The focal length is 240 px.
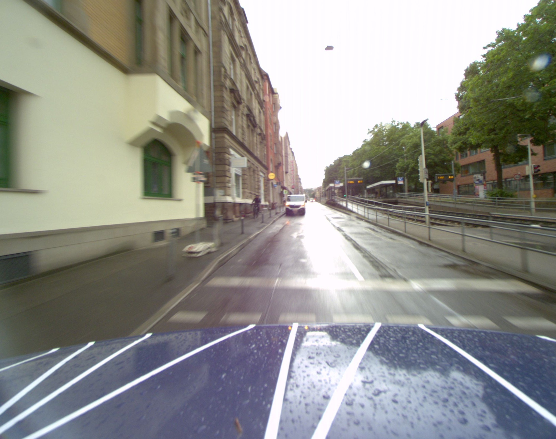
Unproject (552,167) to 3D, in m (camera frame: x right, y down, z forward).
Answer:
(33.93, -6.32, 27.25)

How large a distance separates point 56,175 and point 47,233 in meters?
1.10

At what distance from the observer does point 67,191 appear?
5243mm

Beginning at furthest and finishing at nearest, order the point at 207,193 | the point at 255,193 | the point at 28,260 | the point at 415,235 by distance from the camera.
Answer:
the point at 255,193, the point at 207,193, the point at 415,235, the point at 28,260

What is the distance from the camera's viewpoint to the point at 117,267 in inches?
233

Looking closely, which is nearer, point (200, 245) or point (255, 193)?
point (200, 245)

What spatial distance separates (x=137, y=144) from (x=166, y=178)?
268 centimetres

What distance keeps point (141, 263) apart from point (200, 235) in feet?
14.5

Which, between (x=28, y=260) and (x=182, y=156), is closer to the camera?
(x=28, y=260)

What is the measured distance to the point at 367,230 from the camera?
40.6 feet

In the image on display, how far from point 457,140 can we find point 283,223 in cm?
2192

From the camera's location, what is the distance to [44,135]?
4765 mm

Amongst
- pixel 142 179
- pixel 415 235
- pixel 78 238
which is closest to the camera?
pixel 78 238

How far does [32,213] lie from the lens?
15.2 ft

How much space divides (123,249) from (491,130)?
2454 centimetres

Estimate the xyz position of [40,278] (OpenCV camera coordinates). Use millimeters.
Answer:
(-4111, 1005, 4699)

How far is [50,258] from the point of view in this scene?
4.86 metres

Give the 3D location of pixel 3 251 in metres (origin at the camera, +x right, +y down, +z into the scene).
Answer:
(-4.22, 0.48, 4.18)

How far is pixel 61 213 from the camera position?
5.14 meters

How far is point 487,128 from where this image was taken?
20052 mm

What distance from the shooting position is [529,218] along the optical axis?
13833 millimetres

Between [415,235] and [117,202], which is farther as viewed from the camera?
[415,235]

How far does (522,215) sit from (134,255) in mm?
21684
